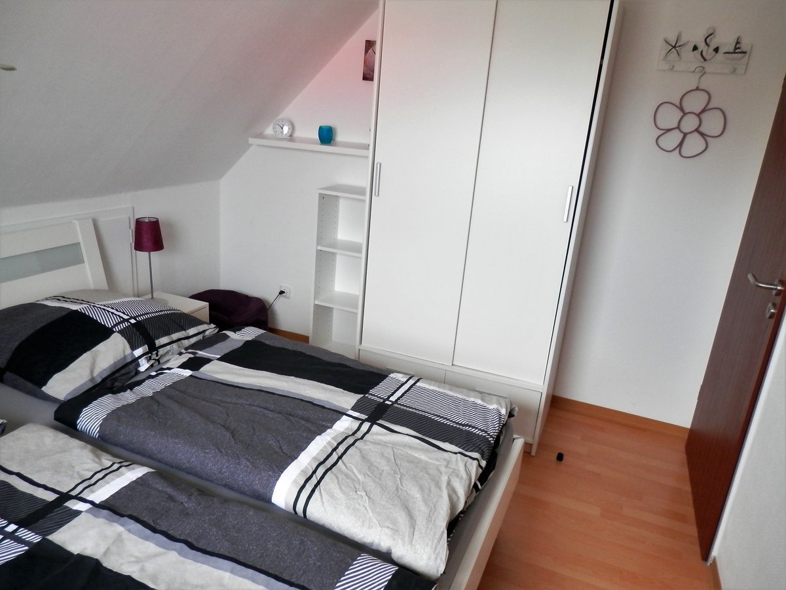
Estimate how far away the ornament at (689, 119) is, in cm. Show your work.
Opposite edges: (654, 142), (711, 97)
True size ≈ 33.1 cm
Apparent size = √((711 - 654)² + (142 - 97)²) = 73 px
Focal length ≈ 570 px
Distance from the camera = focal length · true size / apparent size = 570 · 33.1 / 73 = 258.5 cm
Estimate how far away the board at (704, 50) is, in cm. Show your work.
Opposite edges: (661, 47), (751, 53)
True size ≈ 39.5 cm
Apparent size = √((751 - 661)² + (53 - 47)²) = 90 px
Distance from the camera = focal length · true size / apparent size = 570 · 39.5 / 90 = 250.2 cm
